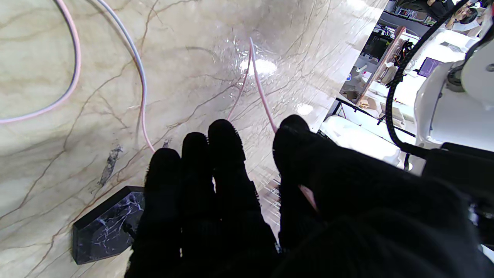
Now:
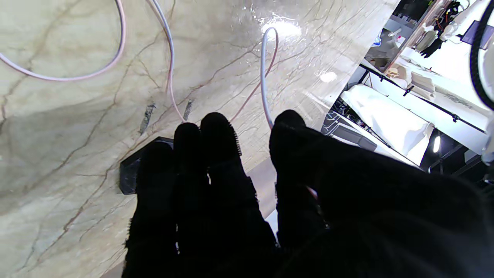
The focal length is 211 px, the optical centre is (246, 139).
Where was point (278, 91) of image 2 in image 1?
[263, 126]
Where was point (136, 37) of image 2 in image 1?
[95, 68]
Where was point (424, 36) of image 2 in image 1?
[387, 71]
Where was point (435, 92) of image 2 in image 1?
[404, 120]
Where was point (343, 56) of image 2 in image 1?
[319, 90]
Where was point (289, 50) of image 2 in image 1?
[273, 84]
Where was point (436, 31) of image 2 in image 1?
[396, 66]
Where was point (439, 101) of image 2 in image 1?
[409, 128]
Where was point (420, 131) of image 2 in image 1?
[395, 157]
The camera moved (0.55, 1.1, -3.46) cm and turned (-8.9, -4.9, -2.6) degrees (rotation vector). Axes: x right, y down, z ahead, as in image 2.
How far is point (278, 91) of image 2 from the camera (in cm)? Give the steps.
In image 1: (263, 126)
Lens distortion: small
With the camera's turn undone = (263, 126) rotated by (8.9, 4.9, 2.6) degrees = (283, 93)
Shift in x = 283 − 278 = 5 px, too small to triangulate
Depth by eye ≈ 43.5 cm
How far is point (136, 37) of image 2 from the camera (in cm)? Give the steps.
In image 1: (95, 68)
Lens distortion: small
With the camera's turn undone = (95, 68) rotated by (8.9, 4.9, 2.6) degrees = (116, 28)
Shift in x = 116 − 136 = -20 px
Pixels from centre = 116 − 246 = -130 px
Depth = (focal length × move right − pixels from centre × move ahead) ÷ shift = (211 × 0.55 − (-130) × (-3.46)) ÷ (-20) = (116.05 − 449.8) ÷ (-20) = -333.75 ÷ (-20) = 16.7 cm
